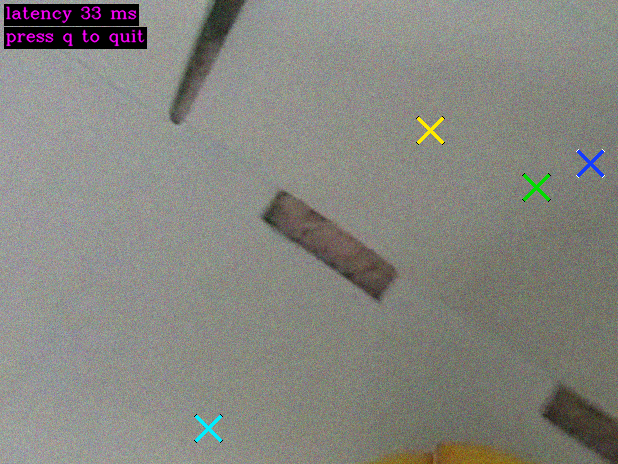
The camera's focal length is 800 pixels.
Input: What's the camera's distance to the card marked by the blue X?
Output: 10 cm.
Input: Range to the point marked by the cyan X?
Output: 11 cm.
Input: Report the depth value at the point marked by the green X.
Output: 10 cm.
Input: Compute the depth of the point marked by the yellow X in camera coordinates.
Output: 10 cm.
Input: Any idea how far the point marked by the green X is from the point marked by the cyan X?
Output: 5 cm.
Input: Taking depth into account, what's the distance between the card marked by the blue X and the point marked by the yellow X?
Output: 2 cm.
